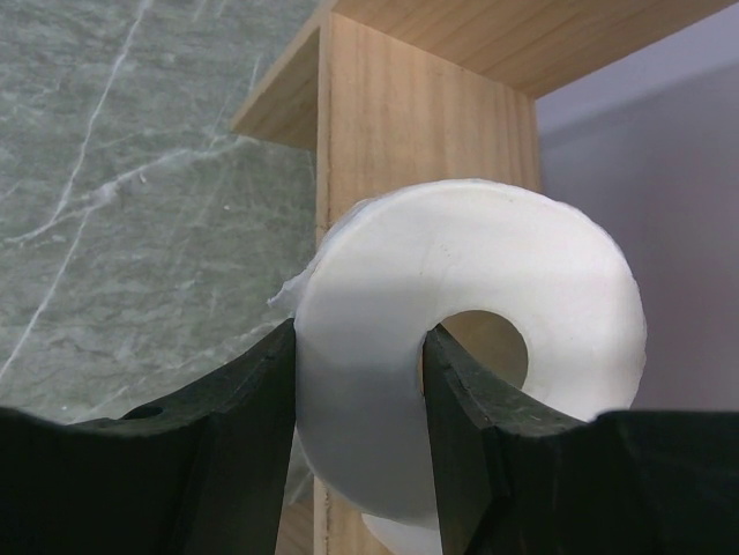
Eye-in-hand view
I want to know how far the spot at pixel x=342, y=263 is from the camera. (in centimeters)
12.8

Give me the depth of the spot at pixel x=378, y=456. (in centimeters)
13.6

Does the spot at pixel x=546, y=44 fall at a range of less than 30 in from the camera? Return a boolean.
true

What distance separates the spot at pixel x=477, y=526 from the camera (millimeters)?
69

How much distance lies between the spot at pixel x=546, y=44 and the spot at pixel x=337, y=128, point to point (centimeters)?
16.2

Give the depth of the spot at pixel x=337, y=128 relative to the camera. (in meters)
0.272

